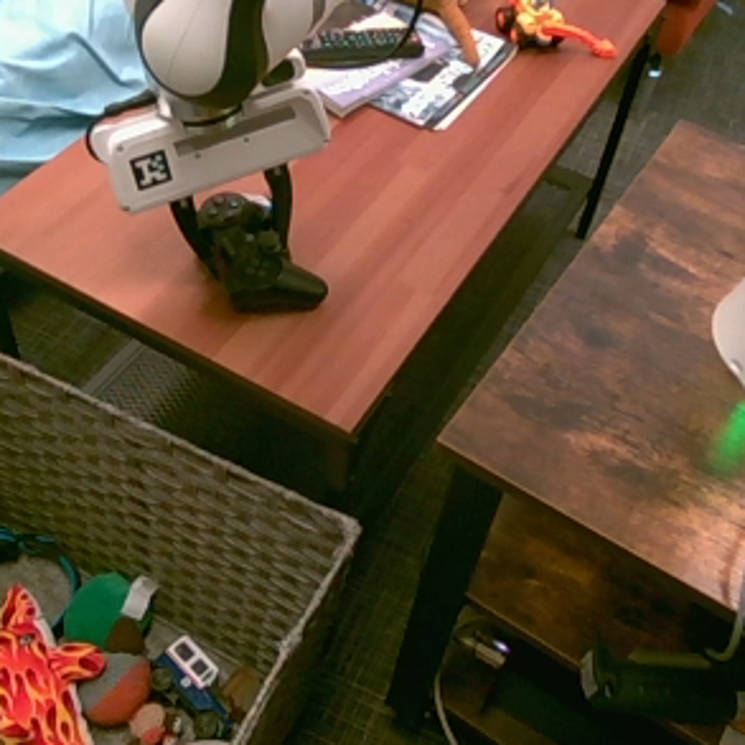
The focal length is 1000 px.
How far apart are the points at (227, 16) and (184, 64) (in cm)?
4.7
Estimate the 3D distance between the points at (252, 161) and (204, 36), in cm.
23.0
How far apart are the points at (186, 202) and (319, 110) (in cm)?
14.3
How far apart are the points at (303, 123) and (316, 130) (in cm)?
1.4
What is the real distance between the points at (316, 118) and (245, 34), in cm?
22.8
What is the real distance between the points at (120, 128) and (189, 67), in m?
0.185
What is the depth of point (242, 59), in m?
0.669
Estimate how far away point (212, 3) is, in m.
0.651
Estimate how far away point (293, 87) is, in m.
0.853
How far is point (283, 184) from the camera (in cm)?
91.6
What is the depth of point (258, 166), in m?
0.890
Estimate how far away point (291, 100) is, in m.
0.866
